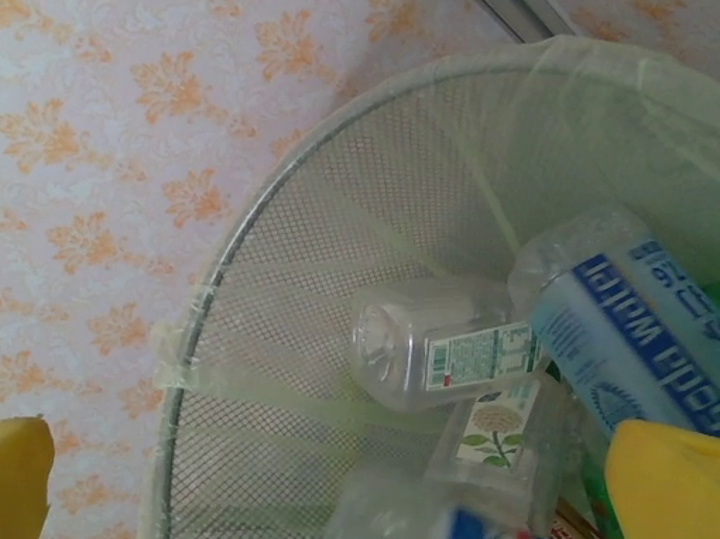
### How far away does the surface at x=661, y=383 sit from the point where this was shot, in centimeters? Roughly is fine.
Approx. 20cm.

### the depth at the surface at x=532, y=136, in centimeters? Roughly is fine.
Approx. 21cm.

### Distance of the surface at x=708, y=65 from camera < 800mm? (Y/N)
Y.

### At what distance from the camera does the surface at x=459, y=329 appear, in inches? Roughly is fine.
Approx. 12in.

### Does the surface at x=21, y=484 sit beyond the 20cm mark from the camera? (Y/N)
N.

